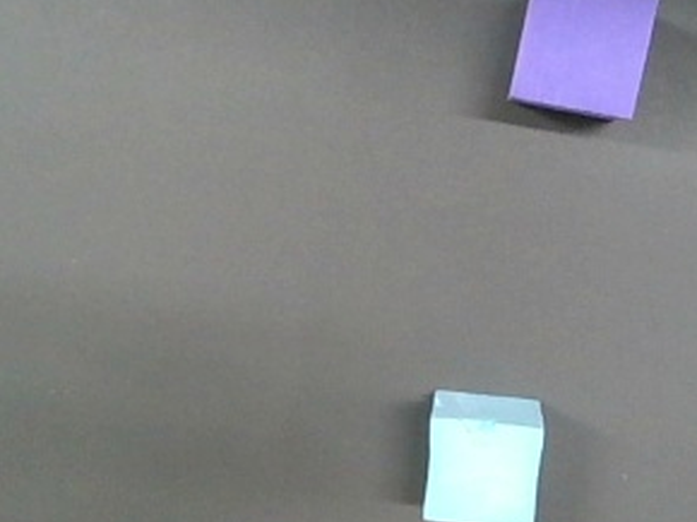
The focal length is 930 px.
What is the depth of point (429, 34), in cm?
52.3
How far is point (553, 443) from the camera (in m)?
0.562
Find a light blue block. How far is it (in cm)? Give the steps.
Position in the image: (484, 436)
Edge pixels: (432, 456), (539, 466)
Size in pixels = √((539 - 432)² + (466 - 456)²) = 107 px
True size ≈ 5.8 cm
Distance from the camera = focal length × true size / size in pixels = 930 × 5.8 / 107 = 50.4 cm
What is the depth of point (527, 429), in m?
0.498
